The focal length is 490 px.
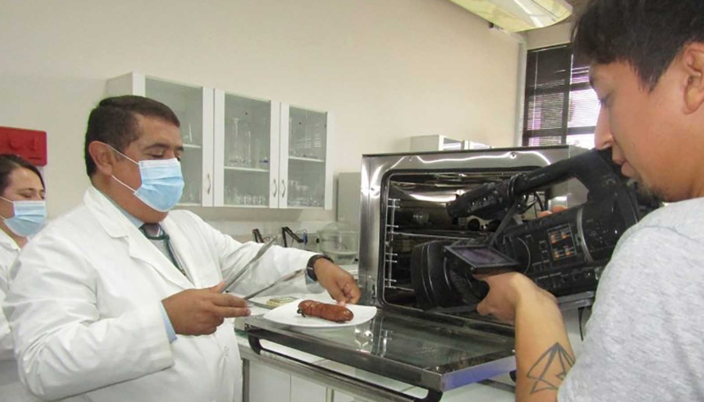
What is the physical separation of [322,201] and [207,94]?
3.51ft

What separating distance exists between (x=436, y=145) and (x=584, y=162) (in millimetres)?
3288

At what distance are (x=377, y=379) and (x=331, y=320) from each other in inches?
7.1

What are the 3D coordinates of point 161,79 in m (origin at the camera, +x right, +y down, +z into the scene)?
(-0.99, -0.63, 2.56)

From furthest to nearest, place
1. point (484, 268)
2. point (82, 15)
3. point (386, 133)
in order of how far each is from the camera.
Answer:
point (386, 133) > point (82, 15) > point (484, 268)

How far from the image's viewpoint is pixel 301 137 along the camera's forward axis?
331 cm

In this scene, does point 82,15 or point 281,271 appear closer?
point 281,271

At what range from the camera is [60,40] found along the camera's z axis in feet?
8.14

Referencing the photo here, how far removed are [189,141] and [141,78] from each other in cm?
41

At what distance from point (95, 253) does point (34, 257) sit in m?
0.13

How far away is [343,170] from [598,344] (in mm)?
3458

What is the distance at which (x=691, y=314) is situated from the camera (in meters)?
0.41

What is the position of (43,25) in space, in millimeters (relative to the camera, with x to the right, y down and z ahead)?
(-1516, -860, 2422)

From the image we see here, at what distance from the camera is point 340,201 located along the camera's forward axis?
376 cm

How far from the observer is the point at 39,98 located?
243cm

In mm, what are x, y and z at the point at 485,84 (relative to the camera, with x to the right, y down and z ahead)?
(1478, -1285, 5403)

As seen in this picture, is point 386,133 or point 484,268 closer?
point 484,268

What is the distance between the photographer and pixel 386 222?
1.53 m

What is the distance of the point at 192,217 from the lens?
1.67m

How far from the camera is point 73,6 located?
252cm

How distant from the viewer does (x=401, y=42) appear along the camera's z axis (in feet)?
14.3

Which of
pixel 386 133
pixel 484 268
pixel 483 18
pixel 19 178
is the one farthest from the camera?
pixel 483 18
